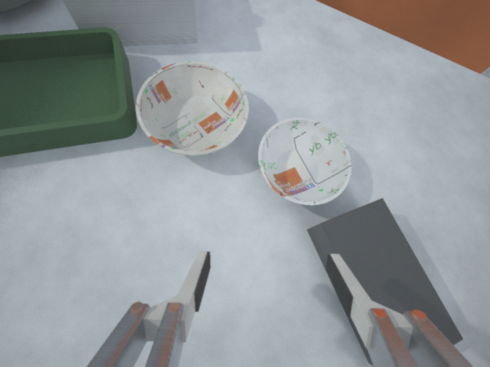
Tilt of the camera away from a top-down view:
20 deg
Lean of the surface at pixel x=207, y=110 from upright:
90 deg
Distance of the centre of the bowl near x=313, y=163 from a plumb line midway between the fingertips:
106 mm
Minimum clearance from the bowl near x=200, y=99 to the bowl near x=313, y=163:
20 mm
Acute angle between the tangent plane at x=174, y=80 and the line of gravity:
34 deg
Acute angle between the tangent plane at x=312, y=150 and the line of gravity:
49 deg
